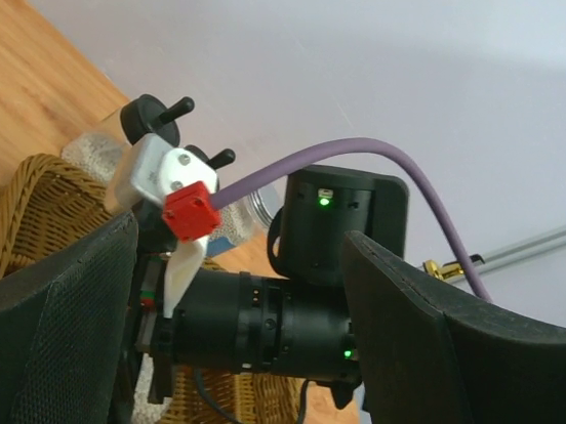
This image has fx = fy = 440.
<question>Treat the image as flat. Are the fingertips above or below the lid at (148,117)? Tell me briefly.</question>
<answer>The fingertips appear below the lid at (148,117) in the image.</answer>
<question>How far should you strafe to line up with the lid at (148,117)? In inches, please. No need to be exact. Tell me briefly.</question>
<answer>About 4 in left, I think.</answer>
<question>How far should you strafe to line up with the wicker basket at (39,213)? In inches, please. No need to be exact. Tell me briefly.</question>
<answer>About 7 in left, I think.</answer>
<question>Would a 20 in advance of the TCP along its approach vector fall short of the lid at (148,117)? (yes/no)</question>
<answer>No.</answer>
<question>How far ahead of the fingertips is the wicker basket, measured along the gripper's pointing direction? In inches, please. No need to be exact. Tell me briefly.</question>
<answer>The wicker basket: 6 in.</answer>
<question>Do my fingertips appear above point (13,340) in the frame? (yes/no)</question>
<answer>Yes.</answer>
